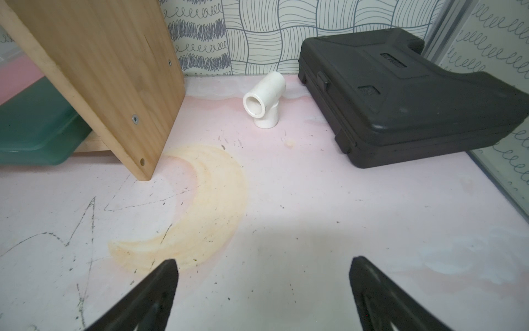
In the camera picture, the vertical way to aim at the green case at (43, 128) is up.
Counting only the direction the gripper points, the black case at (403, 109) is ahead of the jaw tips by 12.6 cm.
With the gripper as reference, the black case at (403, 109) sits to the right.
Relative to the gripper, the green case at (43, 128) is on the left.
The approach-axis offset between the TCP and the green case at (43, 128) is 7.5 cm.
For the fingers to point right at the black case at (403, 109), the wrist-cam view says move up.
